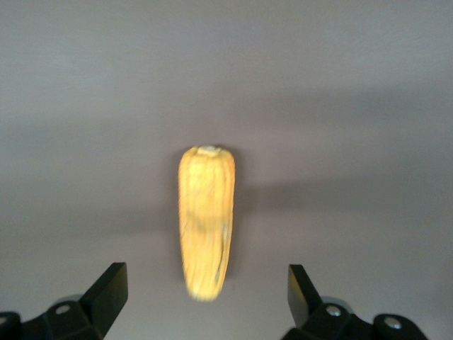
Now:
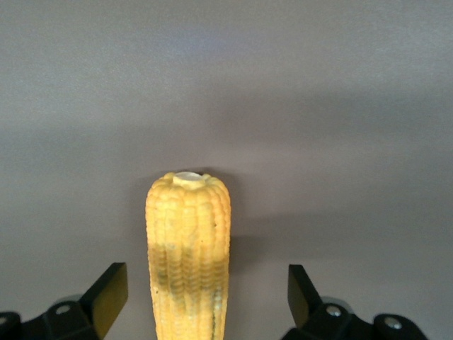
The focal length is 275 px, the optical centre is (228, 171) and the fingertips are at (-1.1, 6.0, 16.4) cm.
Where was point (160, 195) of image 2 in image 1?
[190, 160]
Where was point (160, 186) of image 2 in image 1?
[189, 155]
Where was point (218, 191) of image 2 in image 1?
[227, 159]
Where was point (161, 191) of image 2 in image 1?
[190, 157]
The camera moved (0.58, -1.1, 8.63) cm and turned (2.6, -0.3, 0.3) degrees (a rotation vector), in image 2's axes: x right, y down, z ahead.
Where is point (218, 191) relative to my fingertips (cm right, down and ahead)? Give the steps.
In image 1: (227, 159)
Lens distortion: small
Corrected for the turn = (227, 159) rotated by (-2.6, 0.3, -0.3) degrees = (228, 171)
Shift in y = 171 − 191 = -20 px
Pixels from centre = 171 − 171 = 0 px
Depth = (focal length × move down − pixels from centre × move ahead) / shift = (275 × (-1.1) − 0 × 8.63) / (-20) = (-302.5 − 0) / (-20) = -302.5 / (-20) = 15.1 cm
Right of the camera = (x − centre x) × depth / focal length = (218 − 228) × 15.1 / 275 = -0.5 cm
Down from the camera = (y − centre y) × depth / focal length = (191 − 171) × 15.1 / 275 = 1.1 cm
Offset = (right, down, depth) − fingertips = (-0.5, 1.1, 15.1) − (-1.1, 6.0, 16.4) = (0.6, -4.9, -1.3) cm
Between the fingers? no
